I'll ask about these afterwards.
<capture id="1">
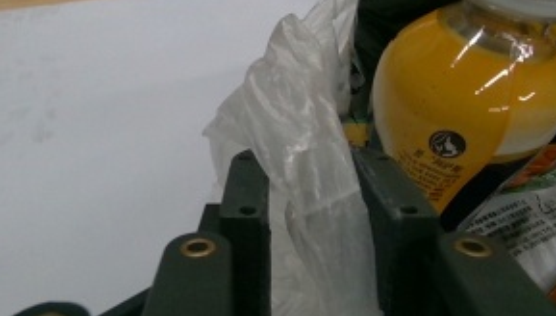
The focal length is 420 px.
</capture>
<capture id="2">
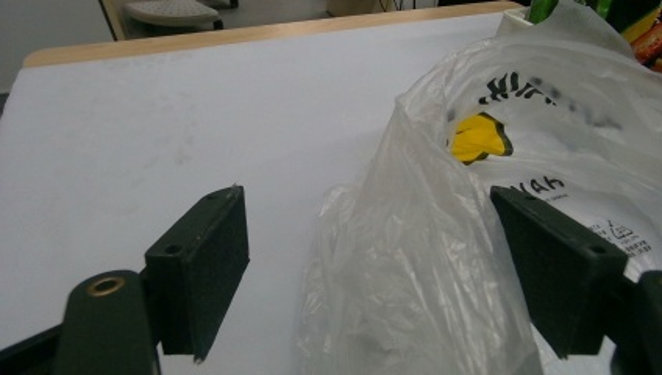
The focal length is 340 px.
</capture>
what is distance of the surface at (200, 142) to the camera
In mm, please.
274 millimetres

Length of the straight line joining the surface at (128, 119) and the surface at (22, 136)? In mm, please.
75 millimetres

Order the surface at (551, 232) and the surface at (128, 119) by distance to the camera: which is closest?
The surface at (551, 232)

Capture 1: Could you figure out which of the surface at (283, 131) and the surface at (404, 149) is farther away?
The surface at (404, 149)

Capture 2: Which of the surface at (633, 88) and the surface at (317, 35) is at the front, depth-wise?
The surface at (633, 88)

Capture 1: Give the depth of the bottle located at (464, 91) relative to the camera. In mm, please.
121 millimetres

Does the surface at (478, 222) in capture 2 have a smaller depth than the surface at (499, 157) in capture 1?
Yes

